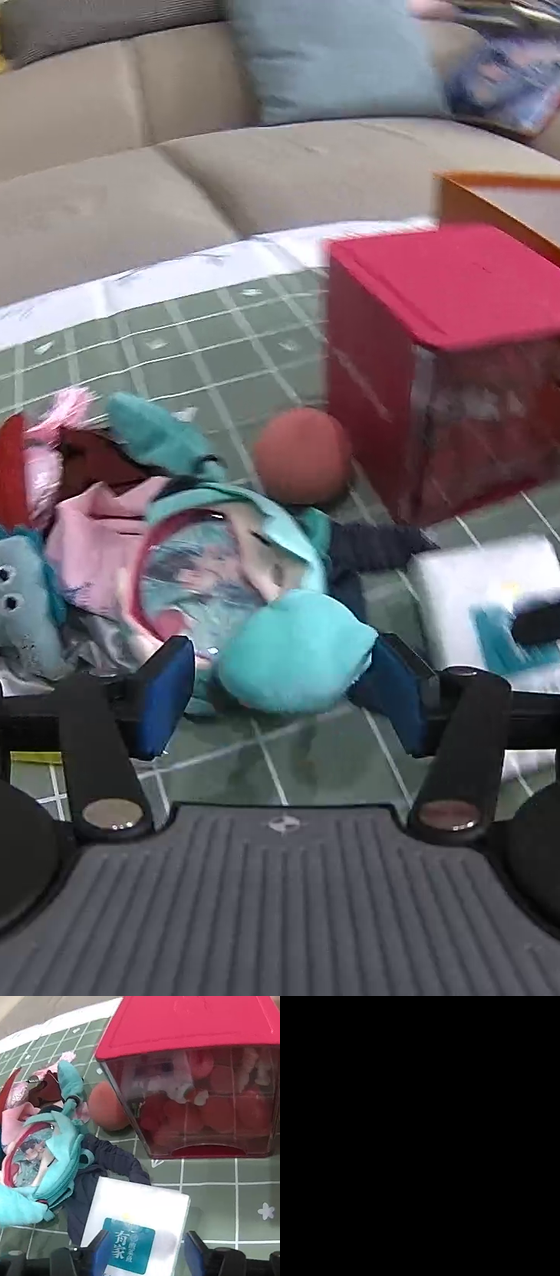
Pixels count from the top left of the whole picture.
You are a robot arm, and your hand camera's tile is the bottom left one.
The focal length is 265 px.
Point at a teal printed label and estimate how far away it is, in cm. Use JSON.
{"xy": [134, 1239], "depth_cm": 16.6}
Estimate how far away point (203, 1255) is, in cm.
9.7
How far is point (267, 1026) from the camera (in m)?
0.118
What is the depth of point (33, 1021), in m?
0.534
